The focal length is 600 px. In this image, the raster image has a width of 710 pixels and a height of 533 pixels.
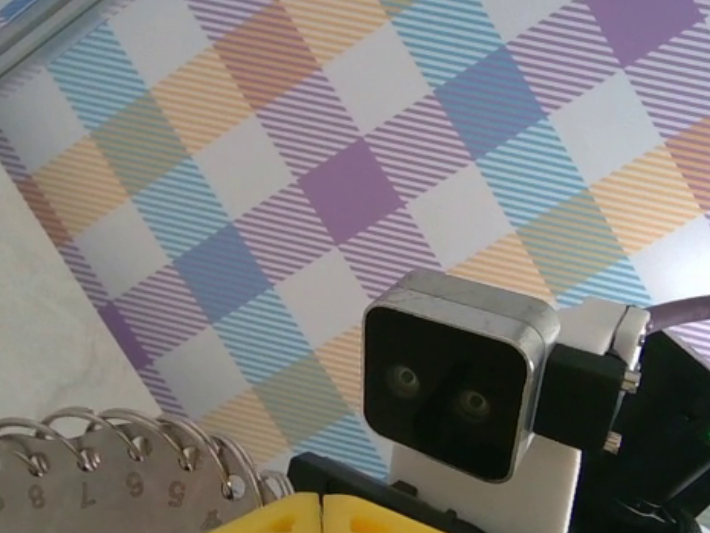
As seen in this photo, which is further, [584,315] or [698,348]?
[698,348]

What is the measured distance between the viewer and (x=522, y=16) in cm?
65.1

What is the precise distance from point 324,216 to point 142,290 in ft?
0.769

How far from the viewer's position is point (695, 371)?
0.645 feet

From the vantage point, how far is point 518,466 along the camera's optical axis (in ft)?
0.509

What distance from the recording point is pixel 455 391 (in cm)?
14.1

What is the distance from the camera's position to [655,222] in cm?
66.6

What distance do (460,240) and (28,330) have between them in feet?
1.464

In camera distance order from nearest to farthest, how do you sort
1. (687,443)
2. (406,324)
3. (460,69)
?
(406,324) → (687,443) → (460,69)

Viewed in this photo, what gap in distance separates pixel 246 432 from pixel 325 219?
274 mm

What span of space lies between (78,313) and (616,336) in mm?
562

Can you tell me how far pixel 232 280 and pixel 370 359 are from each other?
22.23 inches

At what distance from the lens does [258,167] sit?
68.0cm

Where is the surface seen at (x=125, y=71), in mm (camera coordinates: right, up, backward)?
(-260, 221, -675)

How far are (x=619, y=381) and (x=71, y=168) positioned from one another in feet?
2.279

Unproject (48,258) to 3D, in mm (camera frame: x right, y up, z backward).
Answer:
(-314, 8, -594)

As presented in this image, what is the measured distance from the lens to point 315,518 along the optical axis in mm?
79

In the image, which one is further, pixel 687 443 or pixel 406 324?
pixel 687 443

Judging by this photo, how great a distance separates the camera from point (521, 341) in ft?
0.423

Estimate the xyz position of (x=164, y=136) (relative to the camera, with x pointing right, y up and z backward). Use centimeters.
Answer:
(-21.8, 14.8, -68.1)

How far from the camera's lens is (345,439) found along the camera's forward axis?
27.79 inches

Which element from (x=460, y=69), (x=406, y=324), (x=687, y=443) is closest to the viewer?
(x=406, y=324)
